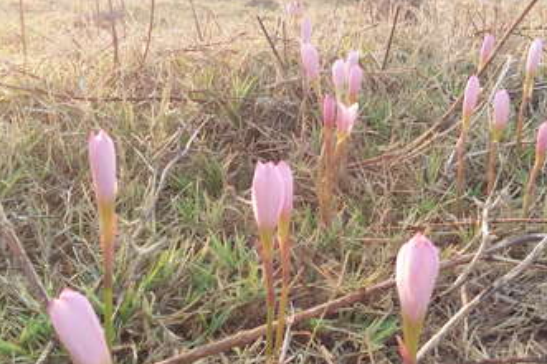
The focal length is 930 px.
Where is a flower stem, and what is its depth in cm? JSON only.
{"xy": [268, 288], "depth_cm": 52.0}
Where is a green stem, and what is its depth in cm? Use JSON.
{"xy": [283, 288], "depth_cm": 54.3}
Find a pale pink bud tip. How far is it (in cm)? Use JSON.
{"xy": [417, 277], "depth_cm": 40.9}
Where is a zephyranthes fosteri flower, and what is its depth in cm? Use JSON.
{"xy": [106, 212], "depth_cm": 50.5}
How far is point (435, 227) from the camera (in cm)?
73.6
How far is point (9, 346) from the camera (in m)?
0.566
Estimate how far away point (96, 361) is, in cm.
40.0
